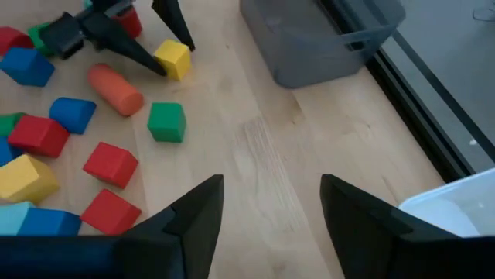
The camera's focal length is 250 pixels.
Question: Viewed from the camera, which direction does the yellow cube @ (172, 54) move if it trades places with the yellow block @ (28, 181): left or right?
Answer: Left

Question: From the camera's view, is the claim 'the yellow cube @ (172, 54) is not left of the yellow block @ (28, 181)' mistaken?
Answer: No

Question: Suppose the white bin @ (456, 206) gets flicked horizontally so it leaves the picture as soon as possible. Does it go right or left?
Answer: Right

